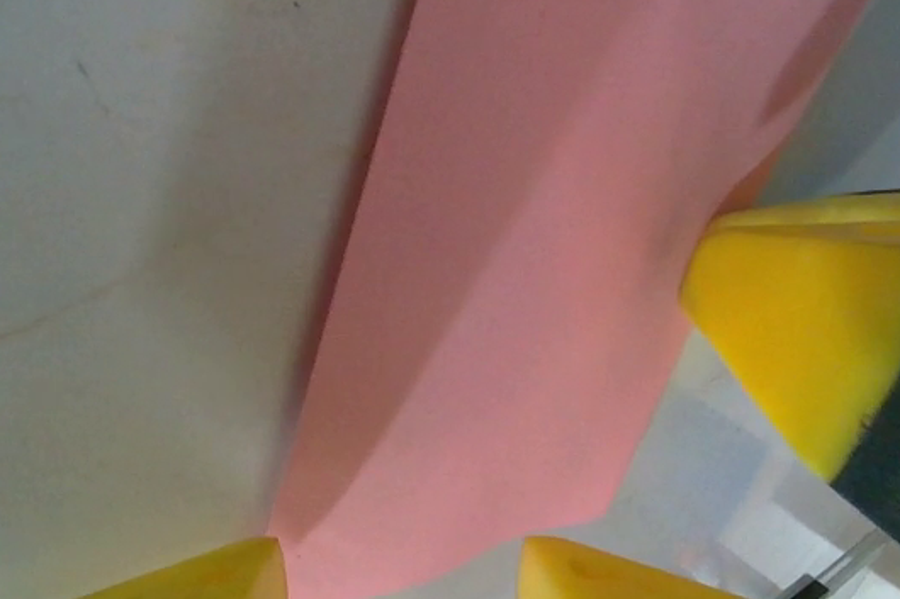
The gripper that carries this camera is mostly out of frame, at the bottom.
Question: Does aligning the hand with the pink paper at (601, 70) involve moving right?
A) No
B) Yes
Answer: B

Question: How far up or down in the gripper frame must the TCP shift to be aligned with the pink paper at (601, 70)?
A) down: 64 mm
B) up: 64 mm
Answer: B

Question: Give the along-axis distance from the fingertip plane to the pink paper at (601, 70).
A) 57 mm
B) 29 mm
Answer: B

